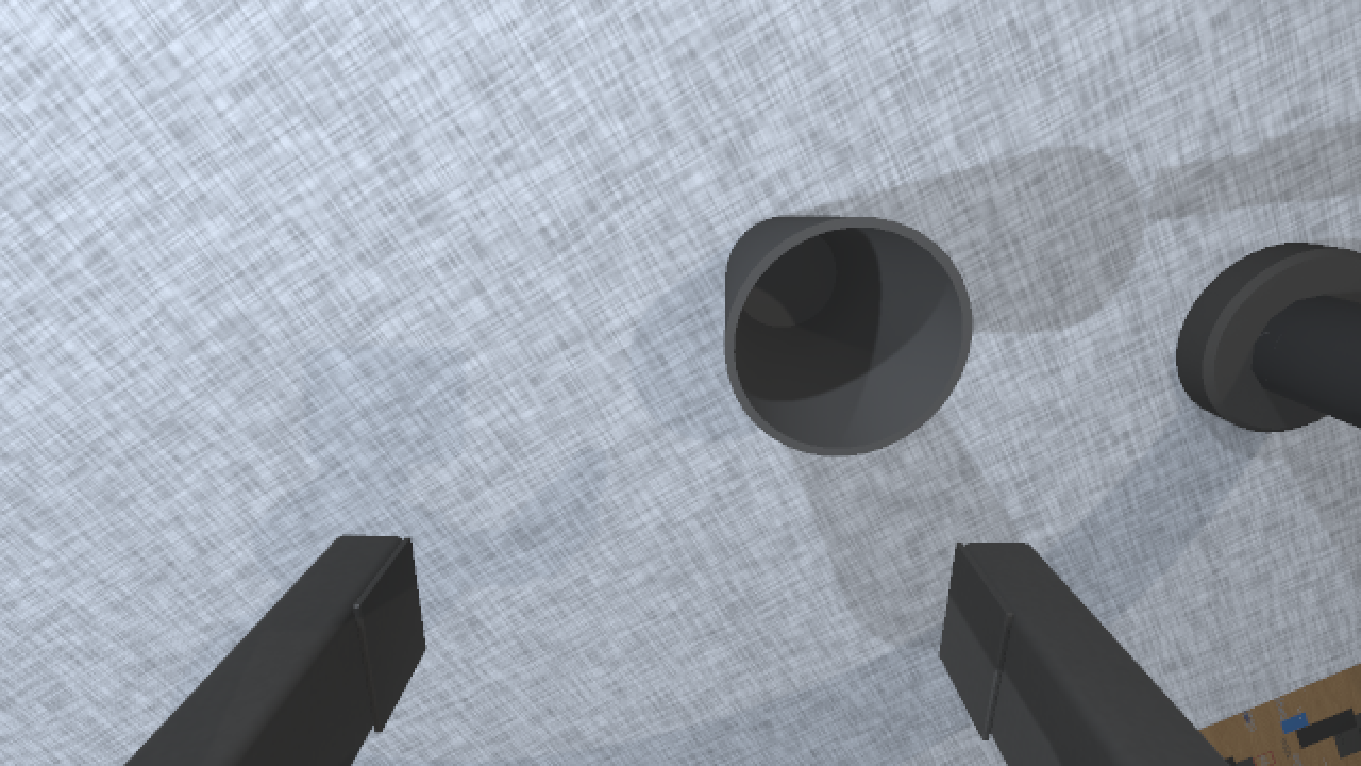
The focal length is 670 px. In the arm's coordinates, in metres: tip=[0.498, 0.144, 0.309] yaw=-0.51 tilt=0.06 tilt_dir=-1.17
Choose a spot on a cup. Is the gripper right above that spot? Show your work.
Cup: pixel (843, 330)
Where the gripper would land: (662, 270)
Gap right in the image ≈ 0.077 m
Gap up in the image ≈ -0.019 m
Image right, in the arm's axes = (cos(yaw), sin(yaw)) = (cos(-0.51), sin(-0.51)) = (0.873, -0.488)
Image up, in the arm's axes = (-sin(yaw), cos(yaw)) = (0.488, 0.873)
Move = gap right × image right + gap up × image up = 0.077 × (0.873, -0.488) + (-0.019) × (0.488, 0.873) = (0.058, -0.054) m
Target = tip + move = (0.498, 0.144) + (0.058, -0.054) = (0.556, 0.090) m
Length of the move = √(0.058² + (-0.054)²) = 0.079 m
Lined up (within 0.02 m)? 0.079 ≥ 0.02, so no
